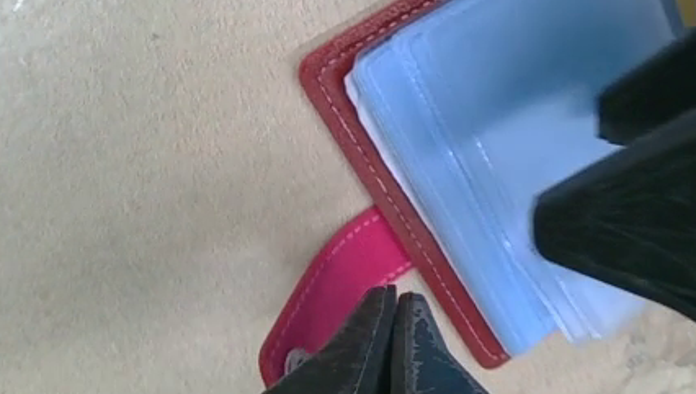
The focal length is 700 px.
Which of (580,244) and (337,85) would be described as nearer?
(580,244)

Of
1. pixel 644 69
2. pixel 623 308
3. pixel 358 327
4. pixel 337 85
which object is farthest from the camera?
pixel 623 308

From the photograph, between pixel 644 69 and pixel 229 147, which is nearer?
pixel 644 69

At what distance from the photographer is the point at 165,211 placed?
0.564 feet

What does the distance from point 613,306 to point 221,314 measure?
108 millimetres

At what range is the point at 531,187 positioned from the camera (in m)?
0.175

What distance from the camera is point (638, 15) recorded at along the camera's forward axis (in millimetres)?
163

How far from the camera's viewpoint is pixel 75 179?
6.54 inches

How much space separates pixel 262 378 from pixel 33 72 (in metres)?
0.090

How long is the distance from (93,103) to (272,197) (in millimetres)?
44

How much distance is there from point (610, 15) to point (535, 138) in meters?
0.034

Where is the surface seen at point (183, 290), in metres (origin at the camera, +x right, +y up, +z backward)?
(-0.040, -0.023, -0.180)

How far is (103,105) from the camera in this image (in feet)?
0.528

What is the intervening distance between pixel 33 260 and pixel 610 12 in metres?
0.148

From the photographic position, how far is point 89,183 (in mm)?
167

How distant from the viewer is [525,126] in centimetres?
16.9

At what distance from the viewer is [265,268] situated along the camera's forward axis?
0.181 m

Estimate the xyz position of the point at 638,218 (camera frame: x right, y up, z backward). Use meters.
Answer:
(0.048, -0.004, -0.112)

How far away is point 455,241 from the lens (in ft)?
0.580

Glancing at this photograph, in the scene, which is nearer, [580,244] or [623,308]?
[580,244]

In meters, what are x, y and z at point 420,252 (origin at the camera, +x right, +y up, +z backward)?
(0.019, -0.014, -0.180)

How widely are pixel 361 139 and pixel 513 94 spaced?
0.125 ft

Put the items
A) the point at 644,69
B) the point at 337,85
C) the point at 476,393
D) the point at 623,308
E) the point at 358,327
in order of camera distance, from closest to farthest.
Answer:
1. the point at 476,393
2. the point at 358,327
3. the point at 644,69
4. the point at 337,85
5. the point at 623,308
